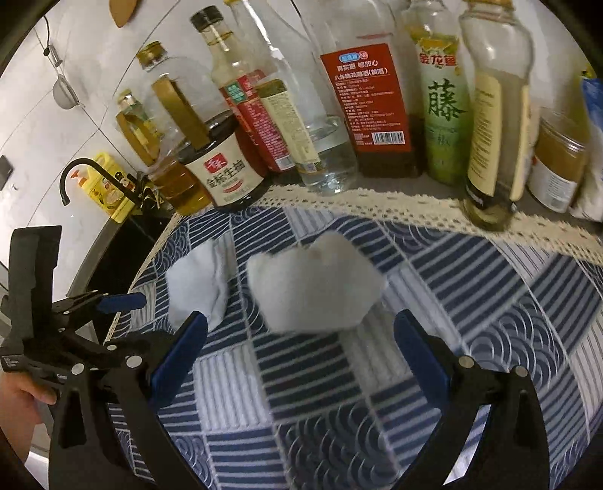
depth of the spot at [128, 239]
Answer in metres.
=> 0.625 meters
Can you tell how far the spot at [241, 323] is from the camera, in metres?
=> 0.201 meters
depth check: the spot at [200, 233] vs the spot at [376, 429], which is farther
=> The spot at [200, 233]
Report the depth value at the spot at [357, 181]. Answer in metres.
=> 0.241 meters
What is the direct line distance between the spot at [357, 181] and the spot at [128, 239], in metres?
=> 0.744 meters
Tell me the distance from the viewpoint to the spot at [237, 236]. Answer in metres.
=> 0.277 meters
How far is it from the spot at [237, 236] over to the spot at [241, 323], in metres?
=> 0.115 meters
